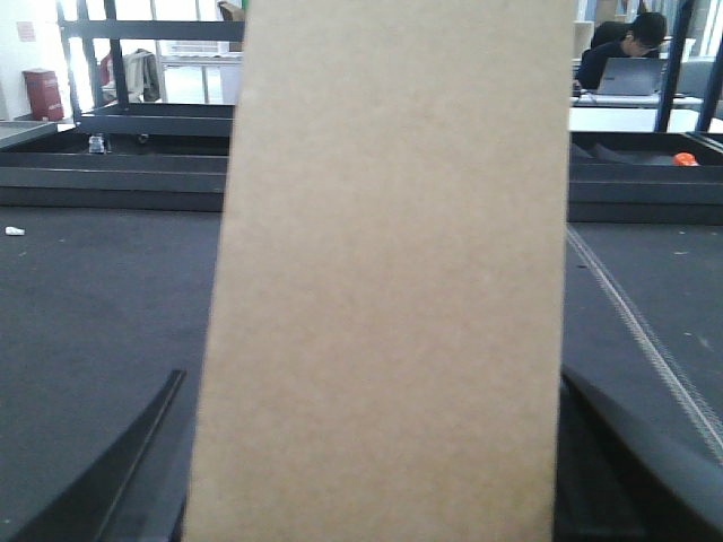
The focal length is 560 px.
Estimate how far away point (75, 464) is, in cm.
49.6
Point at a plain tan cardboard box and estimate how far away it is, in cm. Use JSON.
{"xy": [380, 392], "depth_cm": 8.8}
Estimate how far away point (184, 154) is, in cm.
176.1
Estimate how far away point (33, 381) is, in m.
0.62
